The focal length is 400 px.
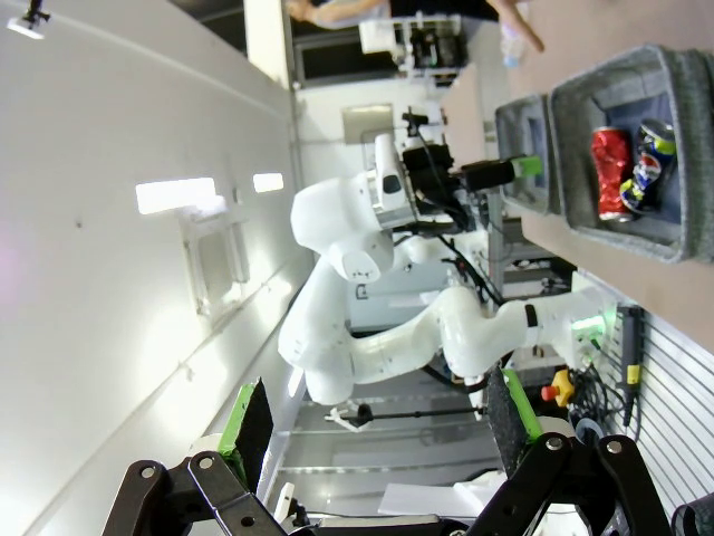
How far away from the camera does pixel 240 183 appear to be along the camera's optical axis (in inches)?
148.19

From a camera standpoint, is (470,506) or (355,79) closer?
(470,506)

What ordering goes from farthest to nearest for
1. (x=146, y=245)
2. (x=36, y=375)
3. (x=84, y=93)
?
(x=146, y=245) → (x=84, y=93) → (x=36, y=375)

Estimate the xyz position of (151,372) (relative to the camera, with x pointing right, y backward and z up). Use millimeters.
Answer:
(-1186, -2132, -548)

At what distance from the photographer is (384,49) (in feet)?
17.568

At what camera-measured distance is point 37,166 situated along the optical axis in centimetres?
136.3

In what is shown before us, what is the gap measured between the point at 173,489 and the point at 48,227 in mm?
1903

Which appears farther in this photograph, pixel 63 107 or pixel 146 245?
pixel 146 245

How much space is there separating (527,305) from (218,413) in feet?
8.571

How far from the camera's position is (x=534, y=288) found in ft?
6.918

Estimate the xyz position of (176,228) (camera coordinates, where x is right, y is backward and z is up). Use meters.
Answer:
(-1.211, -2.585, 0.336)

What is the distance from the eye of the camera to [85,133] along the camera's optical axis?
167.9 cm

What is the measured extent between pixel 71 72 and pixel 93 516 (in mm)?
2172

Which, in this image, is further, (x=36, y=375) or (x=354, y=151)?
(x=354, y=151)

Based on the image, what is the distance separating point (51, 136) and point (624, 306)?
2198 mm

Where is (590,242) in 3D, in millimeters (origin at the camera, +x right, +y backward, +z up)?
(414, -636, 62)

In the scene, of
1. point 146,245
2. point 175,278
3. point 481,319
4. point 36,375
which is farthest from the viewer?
point 175,278

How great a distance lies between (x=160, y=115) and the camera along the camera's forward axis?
2402 mm

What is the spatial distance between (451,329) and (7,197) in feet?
5.589

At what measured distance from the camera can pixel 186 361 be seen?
2508 millimetres

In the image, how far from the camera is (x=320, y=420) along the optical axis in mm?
4276

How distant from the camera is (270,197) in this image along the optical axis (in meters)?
4.609

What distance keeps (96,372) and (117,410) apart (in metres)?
0.246
